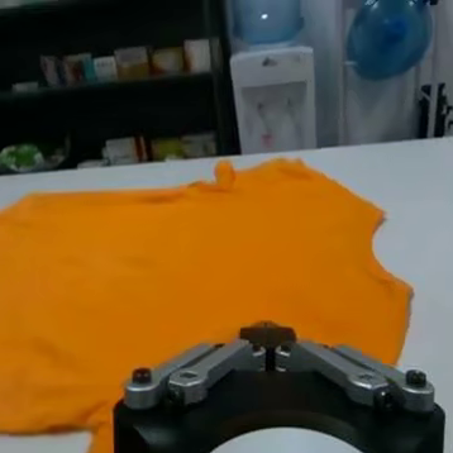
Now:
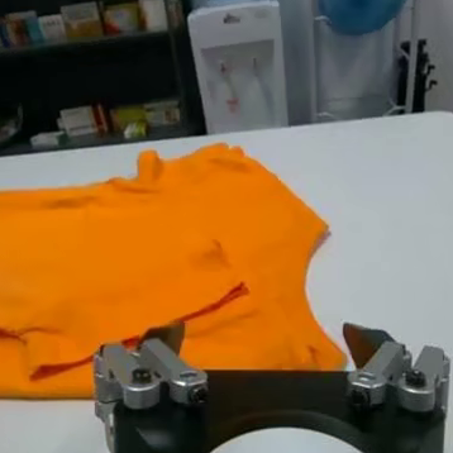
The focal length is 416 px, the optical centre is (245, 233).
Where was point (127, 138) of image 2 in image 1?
hidden
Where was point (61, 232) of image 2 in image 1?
[162, 219]
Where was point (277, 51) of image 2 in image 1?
[309, 91]
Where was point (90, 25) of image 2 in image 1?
[139, 67]
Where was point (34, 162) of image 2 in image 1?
[119, 172]
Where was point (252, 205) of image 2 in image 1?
[318, 201]
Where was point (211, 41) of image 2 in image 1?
[250, 81]
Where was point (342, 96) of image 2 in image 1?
[367, 133]
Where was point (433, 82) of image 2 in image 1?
[452, 122]
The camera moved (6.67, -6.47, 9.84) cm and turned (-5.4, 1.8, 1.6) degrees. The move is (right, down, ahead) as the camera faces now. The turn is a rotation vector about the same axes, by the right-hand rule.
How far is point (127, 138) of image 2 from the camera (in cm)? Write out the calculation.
Same point in image 1: hidden, so can't triangulate
Depth by eye: about 165.3 cm
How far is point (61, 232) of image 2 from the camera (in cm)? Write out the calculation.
Same point in image 1: (162, 219)
Lens distortion: small
With the camera's turn undone = (162, 219) rotated by (5.4, -1.8, -1.6) degrees = (147, 182)
Parallax in x = 147 - 61 = 86 px
Pixels from centre = 147 - 245 = -98 px
Depth = (focal length * move right - pixels from centre * move ahead) / parallax = (416 * 6.67 - (-98) * 9.84) / 86 = (2774.72 - (-964.32)) / 86 = 3739.04 / 86 = 43.5 cm
